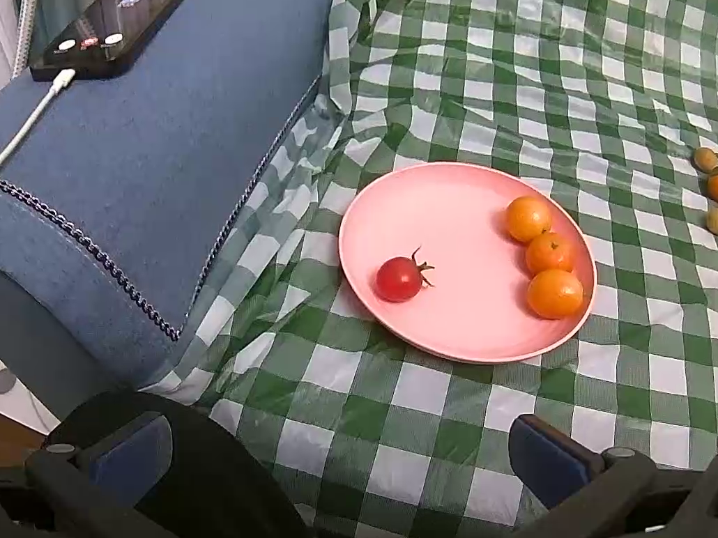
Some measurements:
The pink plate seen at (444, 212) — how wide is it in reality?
The pink plate seen at (444, 212): about 19.7 cm.
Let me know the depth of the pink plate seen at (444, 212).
The depth is 42.6 cm.
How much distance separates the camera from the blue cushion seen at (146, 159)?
The blue cushion seen at (146, 159) sits about 28.0 cm away.
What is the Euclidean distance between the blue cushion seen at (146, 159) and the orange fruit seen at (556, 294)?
~28.4 cm
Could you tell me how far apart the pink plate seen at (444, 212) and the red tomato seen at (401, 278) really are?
Estimated: 10.0 cm.
